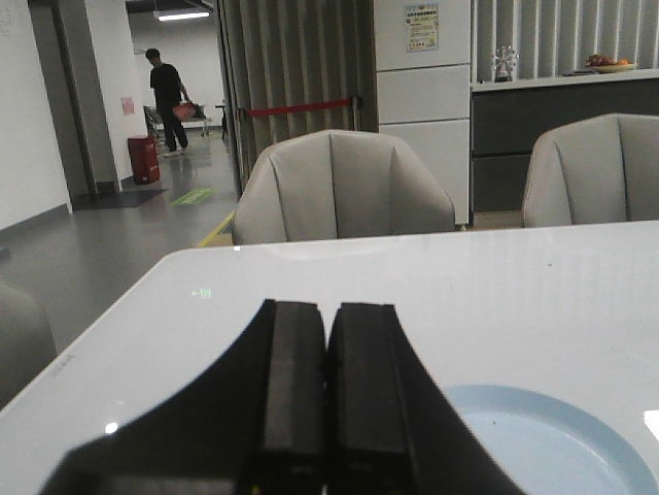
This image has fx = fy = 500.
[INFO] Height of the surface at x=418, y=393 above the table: 22 cm
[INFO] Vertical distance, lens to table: 27 cm
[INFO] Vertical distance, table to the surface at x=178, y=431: 23 cm
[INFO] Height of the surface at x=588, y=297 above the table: 0 cm
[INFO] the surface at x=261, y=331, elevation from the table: 23 cm
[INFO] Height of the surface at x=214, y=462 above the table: 23 cm
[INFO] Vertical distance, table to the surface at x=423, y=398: 22 cm
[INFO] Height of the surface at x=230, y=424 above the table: 23 cm
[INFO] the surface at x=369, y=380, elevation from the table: 22 cm
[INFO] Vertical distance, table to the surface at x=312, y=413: 22 cm
